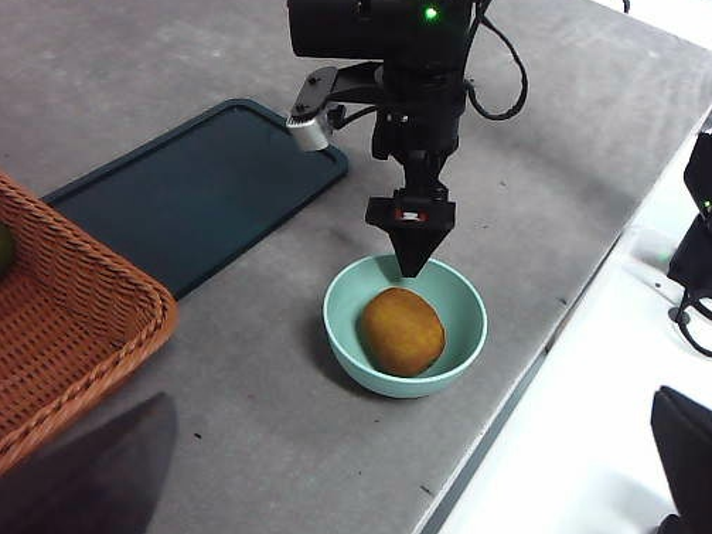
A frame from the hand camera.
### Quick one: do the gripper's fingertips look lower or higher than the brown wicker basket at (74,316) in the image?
Lower

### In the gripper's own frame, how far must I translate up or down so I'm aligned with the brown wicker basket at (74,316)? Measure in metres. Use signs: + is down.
0.137

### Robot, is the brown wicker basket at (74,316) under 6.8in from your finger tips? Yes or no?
No

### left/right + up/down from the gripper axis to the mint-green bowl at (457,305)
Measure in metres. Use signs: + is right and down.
(0.031, 0.141)

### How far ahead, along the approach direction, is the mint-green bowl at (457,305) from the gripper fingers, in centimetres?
34.7

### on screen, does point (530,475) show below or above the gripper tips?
Below

